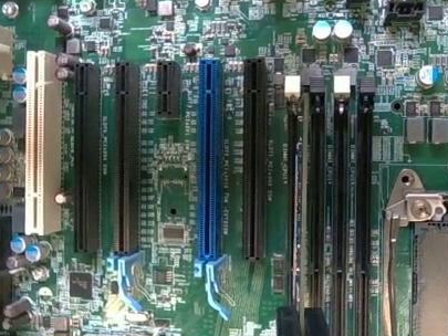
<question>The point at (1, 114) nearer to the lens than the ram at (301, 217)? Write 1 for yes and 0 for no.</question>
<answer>0</answer>
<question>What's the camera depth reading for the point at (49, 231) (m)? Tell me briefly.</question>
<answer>Depth: 0.214 m.</answer>
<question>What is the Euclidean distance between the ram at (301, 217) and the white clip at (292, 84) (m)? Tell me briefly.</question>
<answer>About 0.058 m.</answer>
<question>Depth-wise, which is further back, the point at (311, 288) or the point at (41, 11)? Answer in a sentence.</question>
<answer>That's the point at (41, 11).</answer>
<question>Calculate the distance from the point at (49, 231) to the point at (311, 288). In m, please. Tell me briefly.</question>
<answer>Close to 0.125 m.</answer>
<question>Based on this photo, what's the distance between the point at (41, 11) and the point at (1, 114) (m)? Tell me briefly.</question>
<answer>0.056 m or so.</answer>
